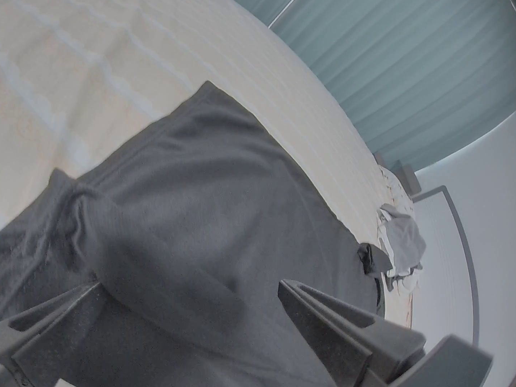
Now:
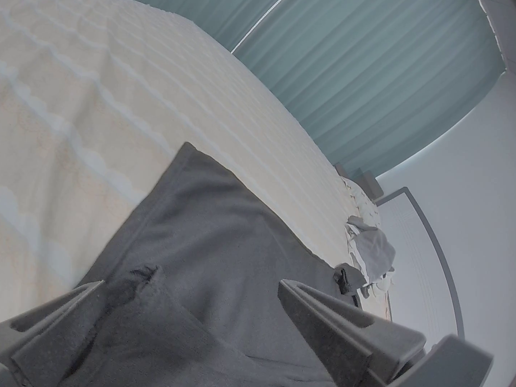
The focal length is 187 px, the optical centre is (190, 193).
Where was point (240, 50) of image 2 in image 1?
[278, 25]
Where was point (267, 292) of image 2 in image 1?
[282, 233]
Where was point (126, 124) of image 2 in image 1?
[153, 63]
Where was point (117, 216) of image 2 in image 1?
[136, 125]
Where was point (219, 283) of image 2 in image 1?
[230, 207]
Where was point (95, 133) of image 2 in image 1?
[124, 65]
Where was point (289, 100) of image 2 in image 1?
[328, 80]
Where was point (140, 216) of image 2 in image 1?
[156, 128]
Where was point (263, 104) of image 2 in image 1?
[297, 75]
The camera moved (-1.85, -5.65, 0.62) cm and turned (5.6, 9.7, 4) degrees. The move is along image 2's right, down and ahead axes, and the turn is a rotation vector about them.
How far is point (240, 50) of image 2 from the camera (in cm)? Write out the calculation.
Match in image 1: (278, 25)
Lens distortion: too large to triangulate
Depth ≈ 117.9 cm
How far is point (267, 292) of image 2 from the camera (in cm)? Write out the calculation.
Match in image 1: (282, 233)
Lens distortion: too large to triangulate
Depth ≈ 19.2 cm
